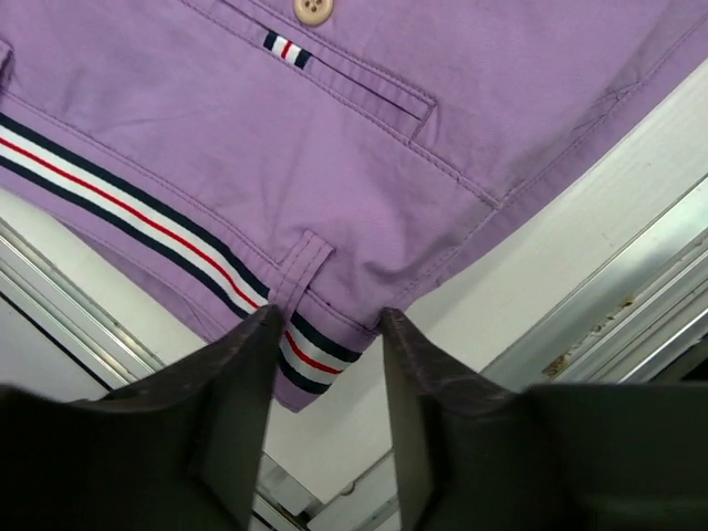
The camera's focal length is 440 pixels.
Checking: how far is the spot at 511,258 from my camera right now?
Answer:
~200 millimeters.
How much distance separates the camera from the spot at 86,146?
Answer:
~184 millimeters.
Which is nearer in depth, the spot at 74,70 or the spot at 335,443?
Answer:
The spot at 74,70.
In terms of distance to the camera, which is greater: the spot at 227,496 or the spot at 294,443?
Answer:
The spot at 294,443.
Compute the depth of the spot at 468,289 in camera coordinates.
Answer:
~204 millimeters.
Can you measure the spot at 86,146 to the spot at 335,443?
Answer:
~182 millimeters.
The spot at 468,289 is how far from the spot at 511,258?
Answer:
~24 millimeters.
